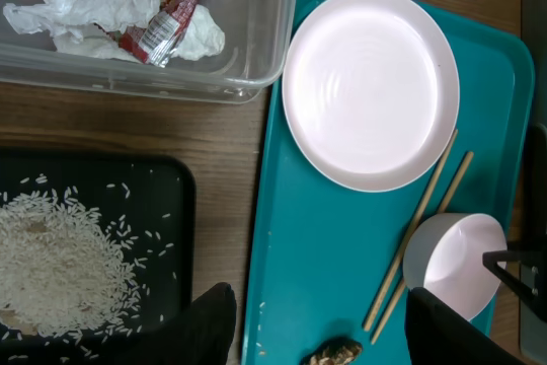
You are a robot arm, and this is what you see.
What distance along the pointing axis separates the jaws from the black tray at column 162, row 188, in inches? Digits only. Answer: 6.8
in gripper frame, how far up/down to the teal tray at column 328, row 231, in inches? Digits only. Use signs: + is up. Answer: -4.6
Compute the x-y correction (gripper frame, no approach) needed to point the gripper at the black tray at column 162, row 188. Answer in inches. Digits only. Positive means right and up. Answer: -5.2, -2.0
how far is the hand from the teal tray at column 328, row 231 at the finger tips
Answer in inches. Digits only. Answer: 9.3
